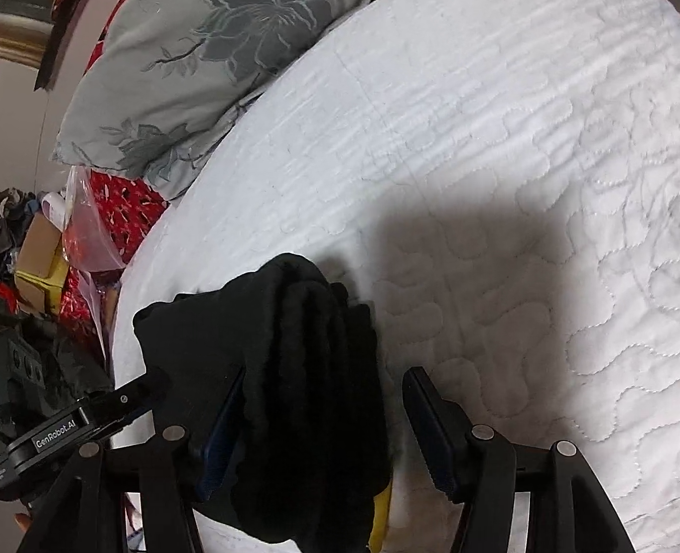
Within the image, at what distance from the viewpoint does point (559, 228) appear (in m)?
0.09

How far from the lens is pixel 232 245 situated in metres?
0.24

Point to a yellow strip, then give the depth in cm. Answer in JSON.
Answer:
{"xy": [380, 519], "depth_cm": 10.2}

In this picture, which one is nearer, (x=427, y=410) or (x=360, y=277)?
(x=427, y=410)

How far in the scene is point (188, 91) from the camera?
30.8 centimetres

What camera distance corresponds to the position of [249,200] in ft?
0.80

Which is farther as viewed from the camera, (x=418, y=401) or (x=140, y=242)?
(x=140, y=242)

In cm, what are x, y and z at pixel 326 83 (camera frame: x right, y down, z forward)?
(-0.9, -16.3, 22.4)

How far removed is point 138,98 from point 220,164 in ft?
0.53

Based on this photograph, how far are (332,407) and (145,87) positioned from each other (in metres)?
0.41

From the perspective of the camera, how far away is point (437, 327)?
0.12 metres

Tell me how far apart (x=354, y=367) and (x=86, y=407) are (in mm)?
152

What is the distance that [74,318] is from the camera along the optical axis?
2.488 feet

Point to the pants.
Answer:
(310, 398)

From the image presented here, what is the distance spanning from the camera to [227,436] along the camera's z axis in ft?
0.25

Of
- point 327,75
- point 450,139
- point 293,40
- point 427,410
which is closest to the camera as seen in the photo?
point 427,410

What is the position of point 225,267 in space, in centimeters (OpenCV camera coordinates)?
(-9.2, -0.7, 23.8)

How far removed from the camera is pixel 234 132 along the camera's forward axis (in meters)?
0.35

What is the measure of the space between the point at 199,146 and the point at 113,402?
383 millimetres
